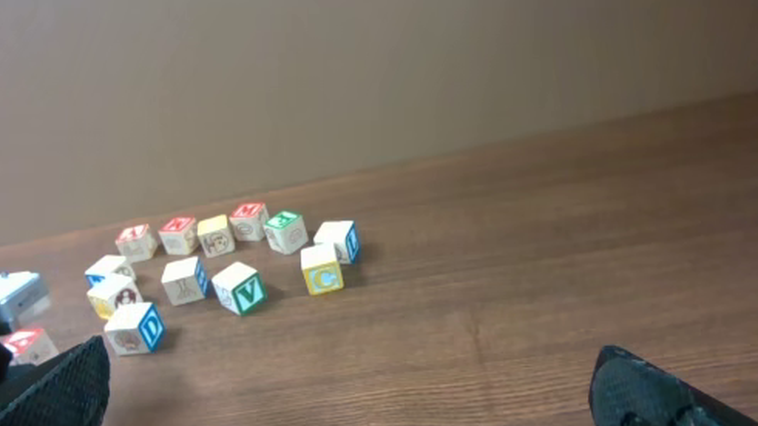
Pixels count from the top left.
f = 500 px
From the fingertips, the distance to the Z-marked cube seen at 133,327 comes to 35 cm.
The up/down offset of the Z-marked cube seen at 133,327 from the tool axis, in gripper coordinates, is 19 cm down.
